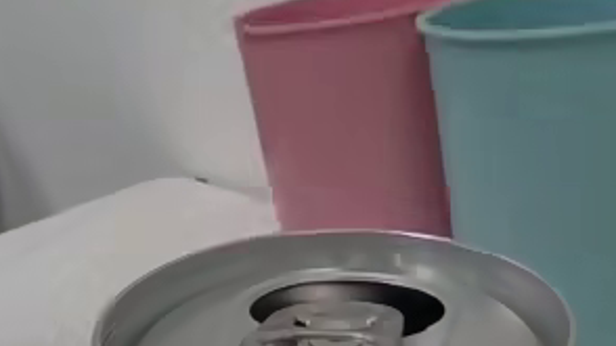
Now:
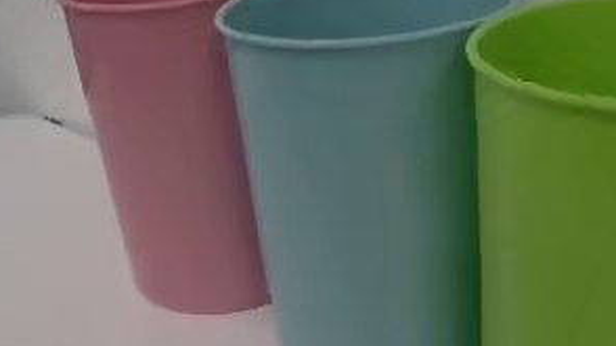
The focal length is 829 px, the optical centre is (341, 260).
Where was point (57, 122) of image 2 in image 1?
[203, 180]
